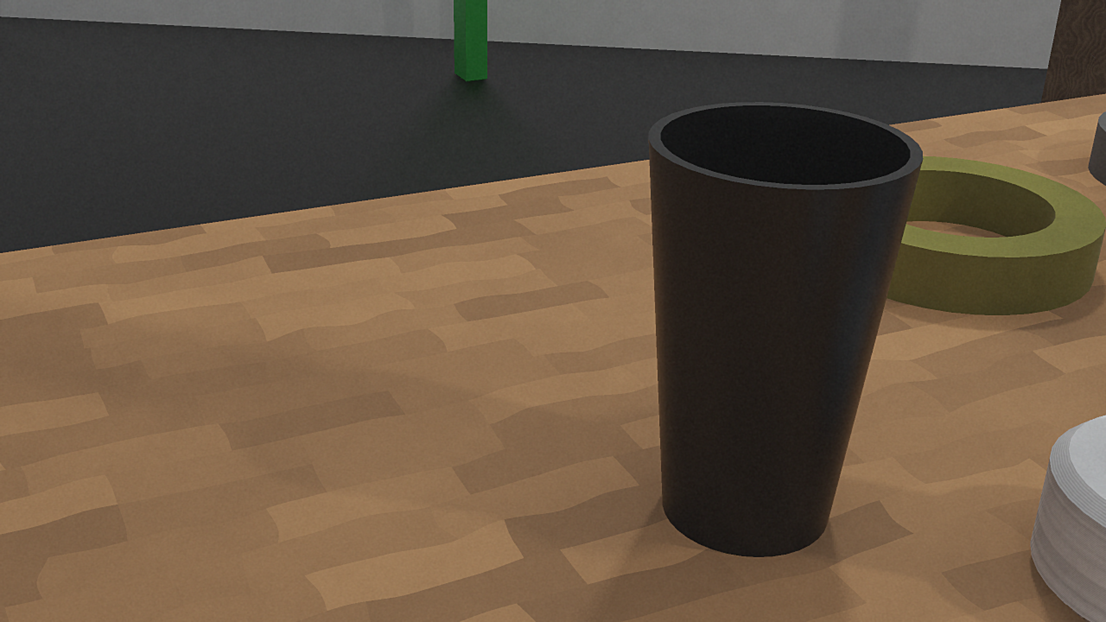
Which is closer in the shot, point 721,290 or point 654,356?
point 721,290

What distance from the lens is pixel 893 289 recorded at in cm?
48.8

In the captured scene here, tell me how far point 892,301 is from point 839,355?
0.615 feet

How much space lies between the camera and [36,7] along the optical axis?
386.4cm

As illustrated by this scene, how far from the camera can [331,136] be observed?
9.596ft

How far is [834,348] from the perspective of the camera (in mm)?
310

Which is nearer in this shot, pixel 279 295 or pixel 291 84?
pixel 279 295

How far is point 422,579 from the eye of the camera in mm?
330

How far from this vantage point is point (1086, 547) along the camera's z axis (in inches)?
12.25

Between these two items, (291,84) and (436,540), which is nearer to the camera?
(436,540)

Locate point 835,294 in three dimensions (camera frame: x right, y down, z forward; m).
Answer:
(0.067, -0.004, 0.301)

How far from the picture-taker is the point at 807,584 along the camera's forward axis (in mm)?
332

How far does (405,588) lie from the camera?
32.7cm

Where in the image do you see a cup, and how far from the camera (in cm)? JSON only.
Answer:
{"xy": [767, 308], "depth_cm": 30.2}

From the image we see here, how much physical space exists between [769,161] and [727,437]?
7.9 centimetres

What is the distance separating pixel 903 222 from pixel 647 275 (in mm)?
205

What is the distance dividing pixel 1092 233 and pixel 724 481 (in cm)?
24.2

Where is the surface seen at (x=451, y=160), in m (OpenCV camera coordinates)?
(-0.224, -0.333, 2.799)
